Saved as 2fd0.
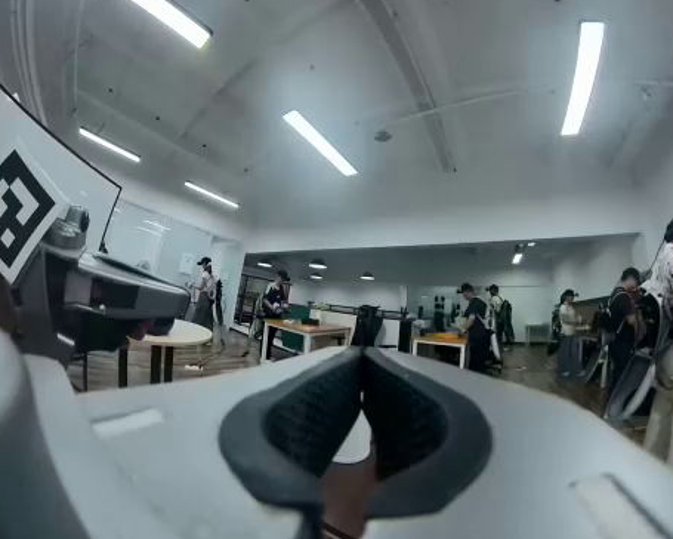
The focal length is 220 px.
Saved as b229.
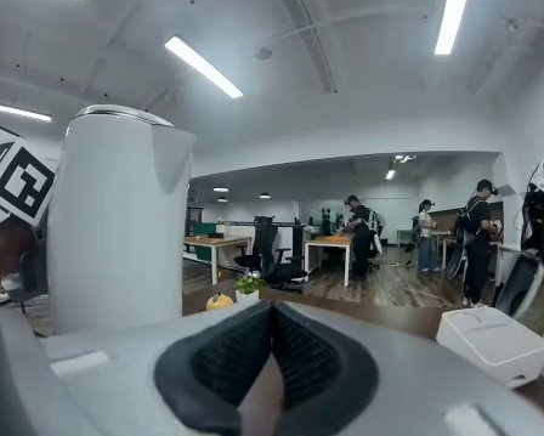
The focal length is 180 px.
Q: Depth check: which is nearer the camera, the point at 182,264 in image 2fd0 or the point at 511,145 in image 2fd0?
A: The point at 511,145 in image 2fd0
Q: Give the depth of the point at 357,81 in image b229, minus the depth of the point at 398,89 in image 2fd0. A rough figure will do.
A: 0.5 m
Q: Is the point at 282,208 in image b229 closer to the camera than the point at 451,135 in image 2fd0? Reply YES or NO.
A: NO
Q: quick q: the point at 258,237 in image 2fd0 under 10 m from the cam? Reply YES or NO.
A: YES
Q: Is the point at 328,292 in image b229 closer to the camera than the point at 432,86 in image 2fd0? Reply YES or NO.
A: NO
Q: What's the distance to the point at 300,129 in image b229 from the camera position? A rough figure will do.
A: 3.1 m
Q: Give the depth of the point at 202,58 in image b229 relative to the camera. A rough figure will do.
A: 1.5 m
